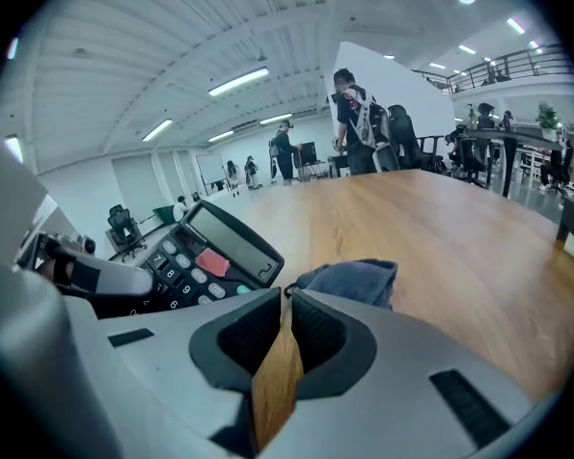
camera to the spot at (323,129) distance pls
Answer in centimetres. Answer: 470.7 centimetres.
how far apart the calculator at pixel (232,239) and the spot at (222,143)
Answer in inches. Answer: 253.9 inches.
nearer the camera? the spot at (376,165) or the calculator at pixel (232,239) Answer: The calculator at pixel (232,239).
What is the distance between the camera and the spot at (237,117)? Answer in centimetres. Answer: 408.6 centimetres.
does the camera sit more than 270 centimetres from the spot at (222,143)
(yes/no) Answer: Yes.
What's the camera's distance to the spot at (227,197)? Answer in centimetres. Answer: 285.0 centimetres.
